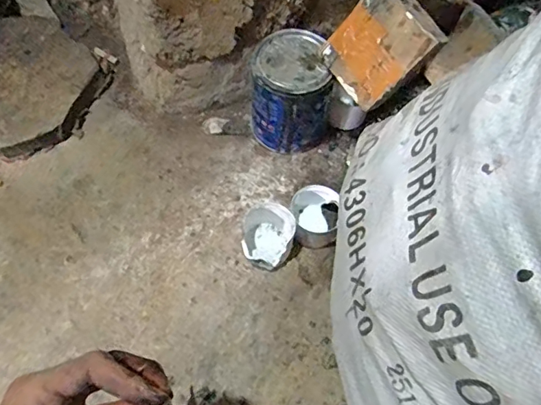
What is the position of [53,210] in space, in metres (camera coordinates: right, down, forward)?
(-0.280, 0.010, 0.609)

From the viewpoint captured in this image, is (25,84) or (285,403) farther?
(25,84)

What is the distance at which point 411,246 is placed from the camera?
33.2 centimetres

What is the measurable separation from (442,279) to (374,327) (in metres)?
0.079

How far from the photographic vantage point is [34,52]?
69.5cm

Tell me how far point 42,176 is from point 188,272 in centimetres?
24.1

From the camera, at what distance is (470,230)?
0.931 ft

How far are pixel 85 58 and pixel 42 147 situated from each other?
15.2cm

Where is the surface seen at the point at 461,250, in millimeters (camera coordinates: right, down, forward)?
(113, 29, 289)

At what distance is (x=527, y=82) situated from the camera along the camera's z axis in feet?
0.907

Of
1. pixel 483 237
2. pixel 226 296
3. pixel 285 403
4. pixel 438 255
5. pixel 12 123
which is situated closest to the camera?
pixel 483 237

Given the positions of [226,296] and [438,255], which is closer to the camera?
[438,255]

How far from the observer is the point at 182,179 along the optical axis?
654mm

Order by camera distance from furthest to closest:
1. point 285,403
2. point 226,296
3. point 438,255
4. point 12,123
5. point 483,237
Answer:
point 12,123 → point 226,296 → point 285,403 → point 438,255 → point 483,237

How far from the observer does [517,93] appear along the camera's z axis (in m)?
0.279

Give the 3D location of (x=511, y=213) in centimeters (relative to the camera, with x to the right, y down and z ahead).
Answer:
(13.0, 0.6, 26.4)

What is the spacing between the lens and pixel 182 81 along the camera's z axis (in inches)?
26.21

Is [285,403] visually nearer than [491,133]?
No

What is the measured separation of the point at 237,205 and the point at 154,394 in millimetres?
397

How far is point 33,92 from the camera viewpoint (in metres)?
0.654

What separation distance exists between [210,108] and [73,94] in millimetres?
193

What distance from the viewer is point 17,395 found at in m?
0.253

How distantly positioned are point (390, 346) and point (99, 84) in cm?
57.1
